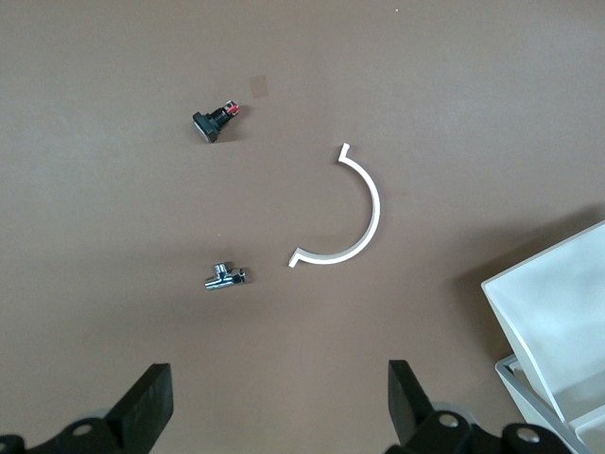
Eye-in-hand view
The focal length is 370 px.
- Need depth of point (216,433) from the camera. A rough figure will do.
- About 61 centimeters
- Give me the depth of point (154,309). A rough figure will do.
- About 58 centimeters
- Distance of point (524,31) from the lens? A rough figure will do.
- About 50 centimeters
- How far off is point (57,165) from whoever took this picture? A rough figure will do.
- About 55 centimeters
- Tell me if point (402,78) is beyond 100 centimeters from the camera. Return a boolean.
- False
